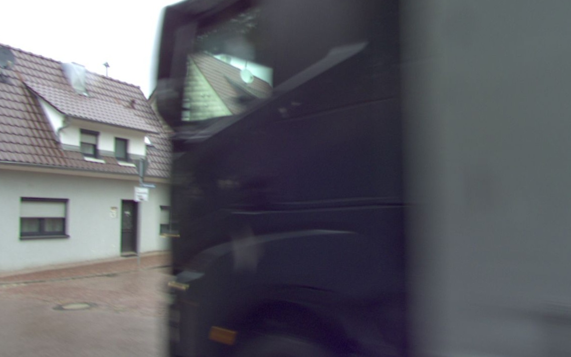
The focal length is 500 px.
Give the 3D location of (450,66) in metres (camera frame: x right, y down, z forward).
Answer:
(0.66, -0.43, 2.03)

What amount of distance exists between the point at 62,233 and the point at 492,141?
53.3 feet

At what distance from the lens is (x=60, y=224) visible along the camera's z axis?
16137 millimetres

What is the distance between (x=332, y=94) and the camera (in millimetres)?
2436

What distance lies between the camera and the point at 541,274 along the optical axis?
177cm

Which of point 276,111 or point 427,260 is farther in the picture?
point 276,111

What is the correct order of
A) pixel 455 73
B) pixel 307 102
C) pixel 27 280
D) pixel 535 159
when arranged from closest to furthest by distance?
pixel 535 159, pixel 455 73, pixel 307 102, pixel 27 280

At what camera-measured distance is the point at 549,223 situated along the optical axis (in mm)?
1830

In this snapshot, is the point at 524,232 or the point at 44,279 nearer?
the point at 524,232

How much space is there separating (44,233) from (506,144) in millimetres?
16023

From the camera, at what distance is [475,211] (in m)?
1.92

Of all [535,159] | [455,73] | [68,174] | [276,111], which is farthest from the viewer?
[68,174]

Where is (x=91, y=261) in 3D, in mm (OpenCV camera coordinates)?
(-6561, 2750, 16685)

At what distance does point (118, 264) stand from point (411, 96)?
1609cm

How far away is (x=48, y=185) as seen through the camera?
605 inches

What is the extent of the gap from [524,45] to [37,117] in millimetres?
16556

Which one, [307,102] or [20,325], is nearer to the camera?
[307,102]

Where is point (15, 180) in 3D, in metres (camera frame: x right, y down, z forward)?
(-7.80, 0.10, 14.48)

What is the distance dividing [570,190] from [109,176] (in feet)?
55.4

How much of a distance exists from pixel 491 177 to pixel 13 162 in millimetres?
14619

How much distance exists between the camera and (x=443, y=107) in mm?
2037

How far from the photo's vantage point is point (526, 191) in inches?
72.3

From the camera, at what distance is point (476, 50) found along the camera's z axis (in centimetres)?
197
